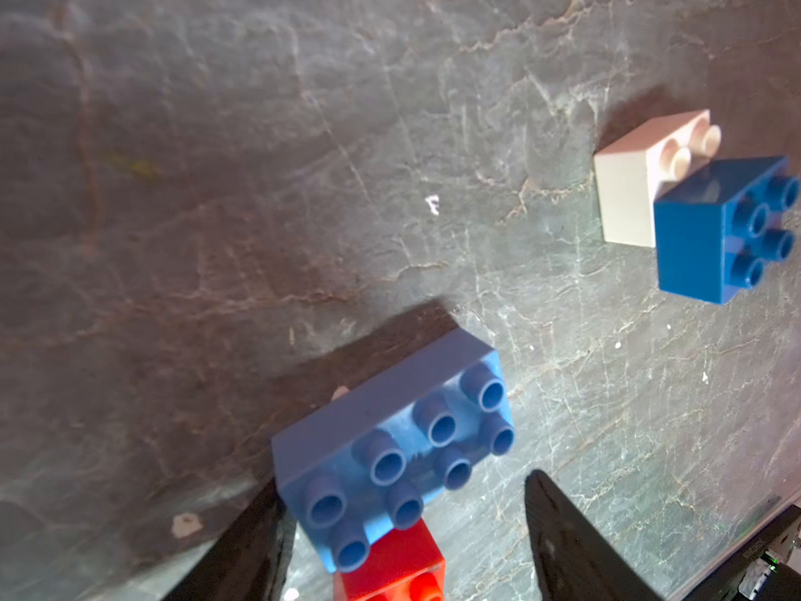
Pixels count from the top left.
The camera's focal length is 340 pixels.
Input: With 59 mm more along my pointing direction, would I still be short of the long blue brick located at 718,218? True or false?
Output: False
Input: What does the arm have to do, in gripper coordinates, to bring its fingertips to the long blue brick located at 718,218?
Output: Right 89 mm, then up 64 mm, then forward 35 mm
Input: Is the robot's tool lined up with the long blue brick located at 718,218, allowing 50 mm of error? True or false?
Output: False
